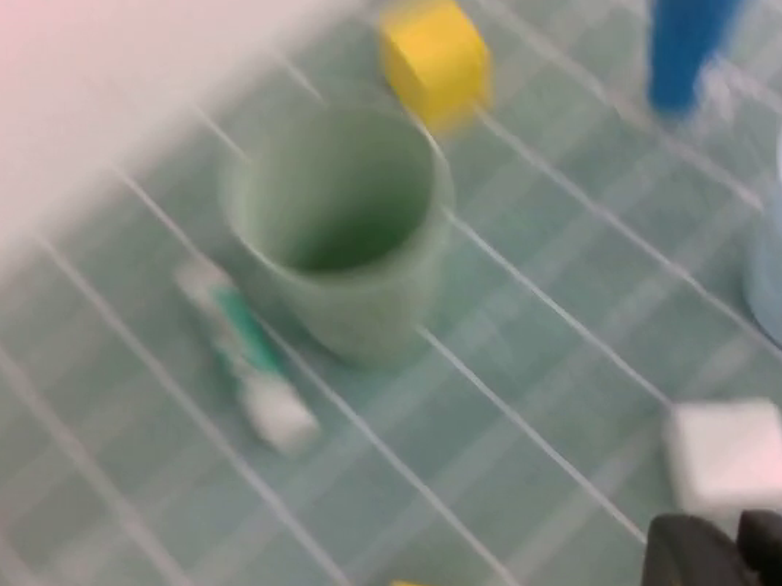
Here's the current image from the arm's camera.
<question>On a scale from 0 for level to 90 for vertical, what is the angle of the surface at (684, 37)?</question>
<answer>85 deg.</answer>
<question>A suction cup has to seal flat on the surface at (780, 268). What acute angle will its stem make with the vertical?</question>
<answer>79 deg.</answer>
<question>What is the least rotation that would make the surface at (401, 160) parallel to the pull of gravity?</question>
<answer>16 deg.</answer>
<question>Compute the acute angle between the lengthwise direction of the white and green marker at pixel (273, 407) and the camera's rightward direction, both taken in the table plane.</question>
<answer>60 deg.</answer>
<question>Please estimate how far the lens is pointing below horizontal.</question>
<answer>60 deg.</answer>
